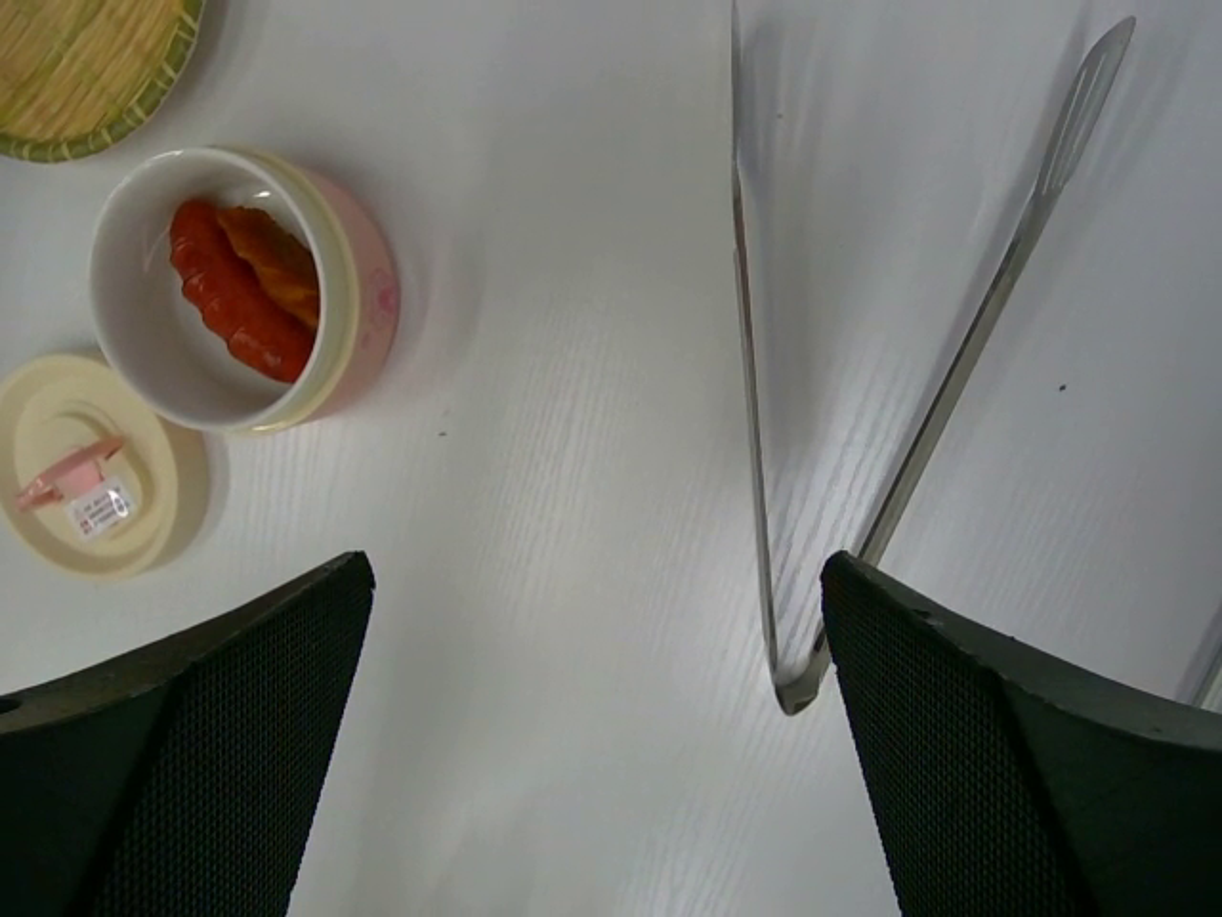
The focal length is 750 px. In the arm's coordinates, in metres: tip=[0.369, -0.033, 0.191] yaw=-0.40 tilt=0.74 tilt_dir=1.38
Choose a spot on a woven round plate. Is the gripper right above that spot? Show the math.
Woven round plate: pixel (90, 67)
Where the gripper would land: (674, 451)
Error right in the image ≈ -0.261 m
Error up in the image ≈ 0.164 m
Image right, in the arm's axes = (cos(yaw), sin(yaw)) = (cos(-0.40), sin(-0.40)) = (0.921, -0.389)
Image up, in the arm's axes = (-sin(yaw), cos(yaw)) = (0.389, 0.921)
Move = error right × image right + error up × image up = -0.261 × (0.921, -0.389) + 0.164 × (0.389, 0.921) = (-0.177, 0.253) m
Goal = tip + move = (0.369, -0.033) + (-0.177, 0.253) = (0.192, 0.220) m
Length of the move = √((-0.177)² + 0.253²) = 0.309 m
Lined up (within 0.02 m)? 0.309 ≥ 0.02, so no
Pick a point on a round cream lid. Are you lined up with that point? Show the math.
Round cream lid: pixel (107, 478)
Where the gripper would land: (674, 451)
Error right in the image ≈ -0.274 m
Error up in the image ≈ -0.020 m
Image right, in the arm's axes = (cos(yaw), sin(yaw)) = (cos(-0.40), sin(-0.40)) = (0.921, -0.389)
Image up, in the arm's axes = (-sin(yaw), cos(yaw)) = (0.389, 0.921)
Move = error right × image right + error up × image up = -0.274 × (0.921, -0.389) + (-0.020) × (0.389, 0.921) = (-0.260, 0.088) m
Goal = tip + move = (0.369, -0.033) + (-0.260, 0.088) = (0.109, 0.055) m
Length of the move = √((-0.260)² + 0.088²) = 0.274 m
Lined up (within 0.02 m)? 0.274 ≥ 0.02, so no
